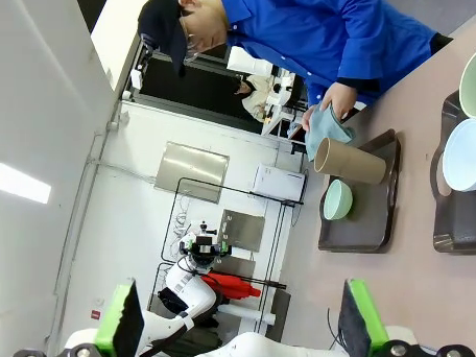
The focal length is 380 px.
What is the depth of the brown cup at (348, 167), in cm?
85.5
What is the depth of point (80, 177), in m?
3.82
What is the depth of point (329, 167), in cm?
83.2
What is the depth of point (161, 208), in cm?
422.8
